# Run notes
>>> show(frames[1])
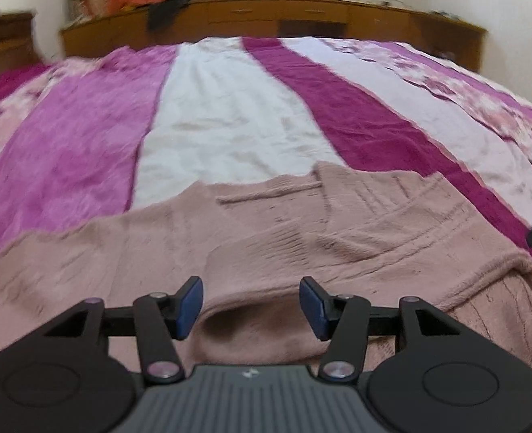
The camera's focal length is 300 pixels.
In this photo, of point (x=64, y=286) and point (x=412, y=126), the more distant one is point (x=412, y=126).
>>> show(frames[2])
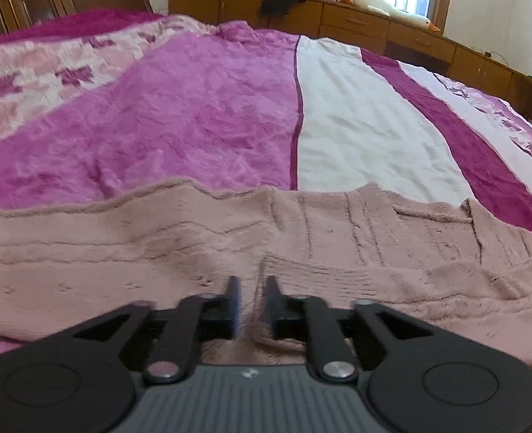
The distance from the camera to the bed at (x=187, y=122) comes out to 14.1 in.
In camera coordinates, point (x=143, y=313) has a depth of 3.2 in.
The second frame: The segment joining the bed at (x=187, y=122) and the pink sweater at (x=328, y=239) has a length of 9.1 in.
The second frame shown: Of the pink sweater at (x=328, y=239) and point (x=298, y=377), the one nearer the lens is point (x=298, y=377).
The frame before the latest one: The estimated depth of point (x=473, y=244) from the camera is 9.7 in.
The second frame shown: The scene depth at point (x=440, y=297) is 8.0 in.
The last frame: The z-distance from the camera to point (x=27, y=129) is 12.3 in.
